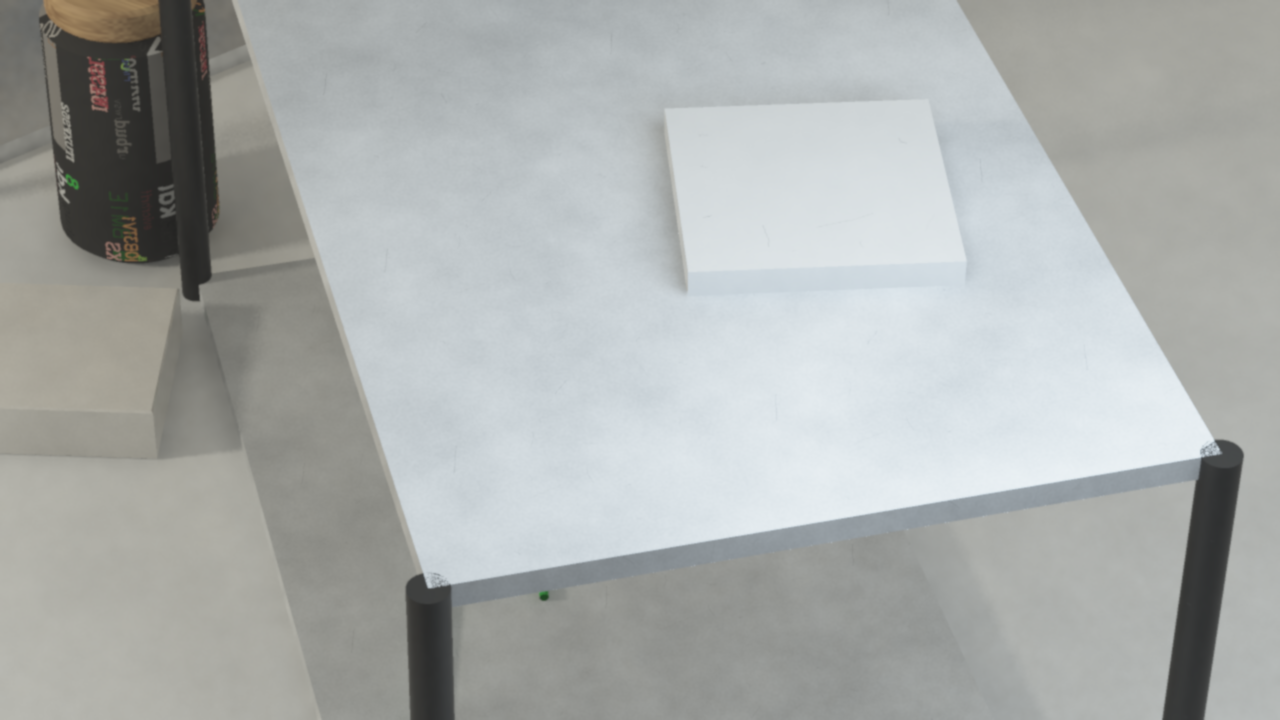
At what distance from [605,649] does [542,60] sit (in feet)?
0.841

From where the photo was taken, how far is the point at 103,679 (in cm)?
140.8

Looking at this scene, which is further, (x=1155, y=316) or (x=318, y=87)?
(x=1155, y=316)

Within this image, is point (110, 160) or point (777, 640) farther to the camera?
point (110, 160)

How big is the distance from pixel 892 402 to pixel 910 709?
28.6 cm

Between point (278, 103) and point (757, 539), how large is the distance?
25.9 cm

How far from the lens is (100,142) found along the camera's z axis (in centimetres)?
155.7

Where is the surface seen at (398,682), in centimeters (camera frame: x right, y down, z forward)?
(-9.0, 12.0, 139.6)

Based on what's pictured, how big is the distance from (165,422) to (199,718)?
171 mm

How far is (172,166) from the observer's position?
1544 mm

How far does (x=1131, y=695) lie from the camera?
1408 millimetres

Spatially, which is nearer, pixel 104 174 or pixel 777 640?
pixel 777 640

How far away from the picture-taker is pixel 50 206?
1.634 m

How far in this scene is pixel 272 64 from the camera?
126.0 cm

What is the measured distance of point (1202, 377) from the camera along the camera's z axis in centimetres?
155.3

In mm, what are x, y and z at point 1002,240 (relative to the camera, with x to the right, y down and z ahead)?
(115, -38, 1190)

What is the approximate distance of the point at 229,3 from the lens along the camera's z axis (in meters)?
1.740

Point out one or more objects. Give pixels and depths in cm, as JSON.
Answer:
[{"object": "tile", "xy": [812, 198], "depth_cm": 119.0}]
